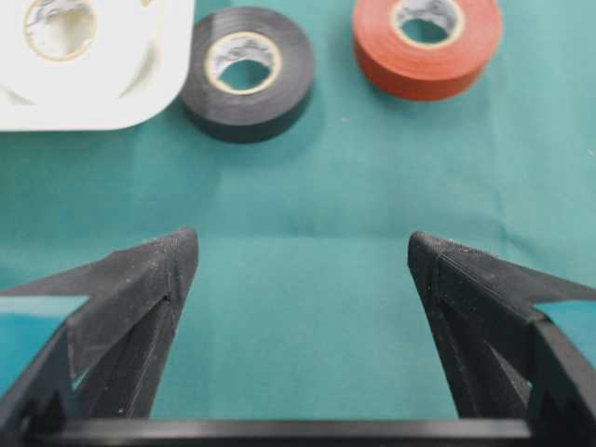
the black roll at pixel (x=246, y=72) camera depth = 31.0 centimeters.
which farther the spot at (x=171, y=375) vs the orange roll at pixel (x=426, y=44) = The orange roll at pixel (x=426, y=44).
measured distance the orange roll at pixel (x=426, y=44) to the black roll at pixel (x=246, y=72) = 9.3 centimeters.
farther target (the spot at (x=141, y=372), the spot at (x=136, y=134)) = The spot at (x=136, y=134).
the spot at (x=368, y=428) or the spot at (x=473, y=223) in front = The spot at (x=368, y=428).
